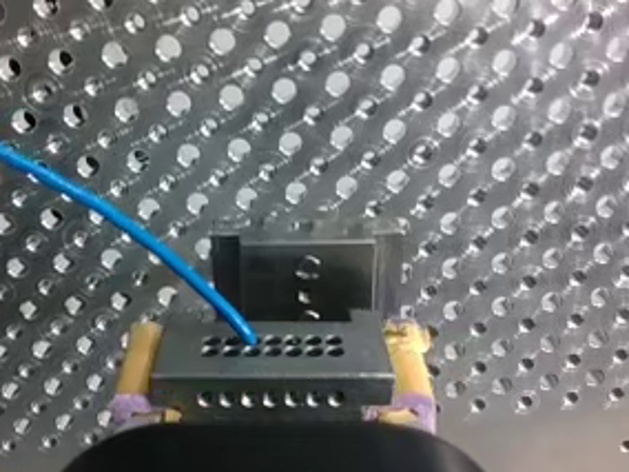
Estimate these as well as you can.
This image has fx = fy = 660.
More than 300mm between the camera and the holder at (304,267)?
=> nope
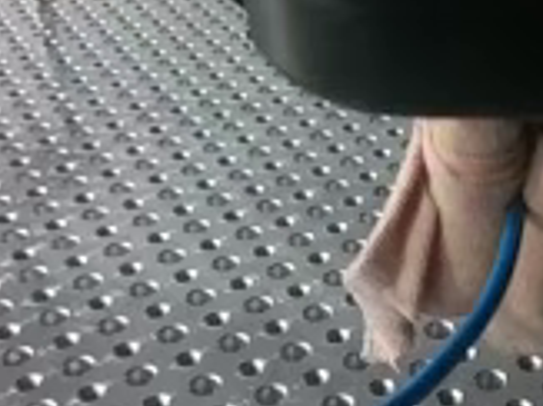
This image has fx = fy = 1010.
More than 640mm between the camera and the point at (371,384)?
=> nope
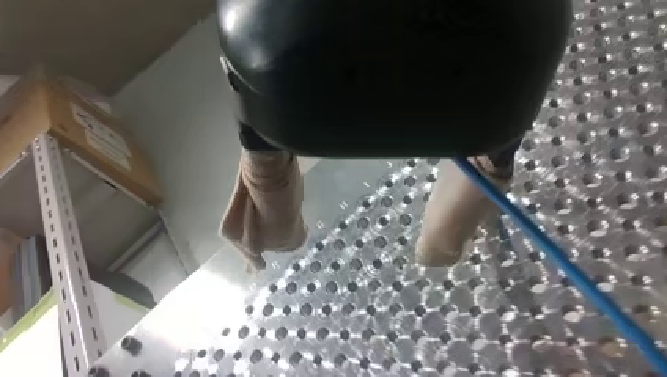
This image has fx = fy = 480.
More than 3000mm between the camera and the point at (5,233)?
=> nope
